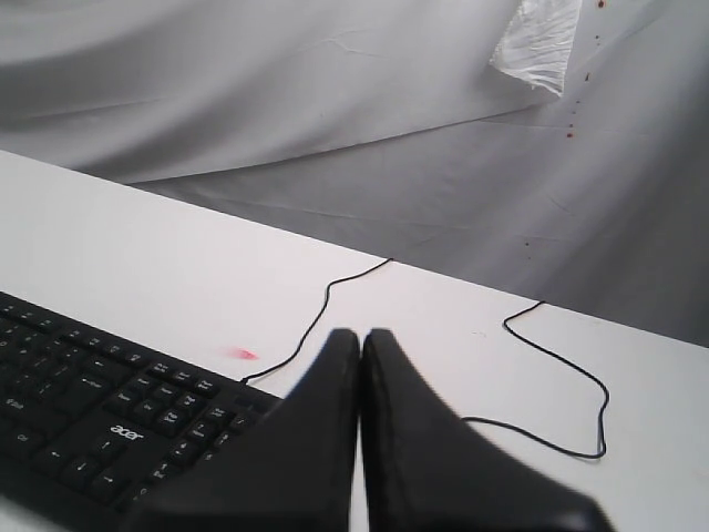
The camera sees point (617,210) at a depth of 1134mm.
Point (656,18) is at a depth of 1008mm.
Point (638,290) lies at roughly 1183mm from the camera.
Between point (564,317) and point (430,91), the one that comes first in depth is point (564,317).
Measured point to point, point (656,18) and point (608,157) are 262mm apart.
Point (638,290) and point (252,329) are 966mm apart.
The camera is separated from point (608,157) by 1104mm.
